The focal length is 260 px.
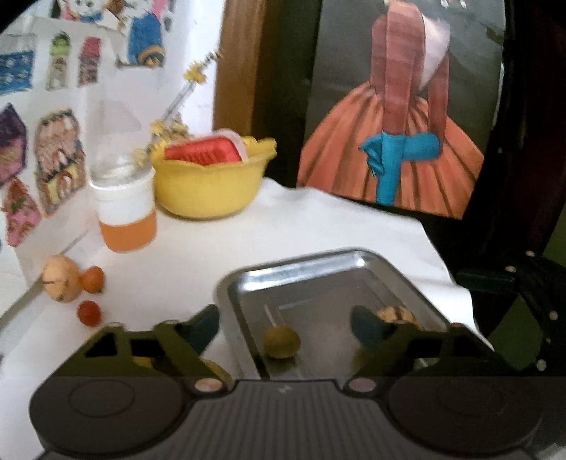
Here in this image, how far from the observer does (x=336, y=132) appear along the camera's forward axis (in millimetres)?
671

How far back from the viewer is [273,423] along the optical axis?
1.79 inches

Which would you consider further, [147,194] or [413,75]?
[413,75]

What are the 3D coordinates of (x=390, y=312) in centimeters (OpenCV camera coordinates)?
(8.7, 5.5, 19.9)

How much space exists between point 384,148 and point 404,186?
0.139m

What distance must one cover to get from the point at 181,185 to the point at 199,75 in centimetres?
14.6

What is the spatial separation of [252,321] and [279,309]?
1.20 inches

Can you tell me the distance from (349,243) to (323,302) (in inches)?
5.42

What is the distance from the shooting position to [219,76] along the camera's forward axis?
0.418m

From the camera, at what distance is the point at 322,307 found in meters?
0.260

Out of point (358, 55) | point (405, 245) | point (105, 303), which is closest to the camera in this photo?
point (105, 303)

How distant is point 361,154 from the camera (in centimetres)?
69.9

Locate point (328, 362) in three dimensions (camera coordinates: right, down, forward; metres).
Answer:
(0.036, 0.099, 0.206)

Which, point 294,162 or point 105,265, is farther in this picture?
point 294,162

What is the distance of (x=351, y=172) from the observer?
2.403ft

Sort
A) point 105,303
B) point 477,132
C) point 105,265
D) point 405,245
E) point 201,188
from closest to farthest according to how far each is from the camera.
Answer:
point 105,303
point 105,265
point 201,188
point 405,245
point 477,132

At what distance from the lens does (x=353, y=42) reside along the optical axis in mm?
522

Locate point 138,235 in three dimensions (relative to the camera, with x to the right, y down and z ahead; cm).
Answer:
(-18.2, -1.3, 28.8)

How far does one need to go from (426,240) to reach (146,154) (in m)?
0.452

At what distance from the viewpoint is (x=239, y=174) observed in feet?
1.084

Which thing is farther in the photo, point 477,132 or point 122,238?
point 477,132

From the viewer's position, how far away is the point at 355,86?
23.40 inches

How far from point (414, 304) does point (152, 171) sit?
13.39 inches
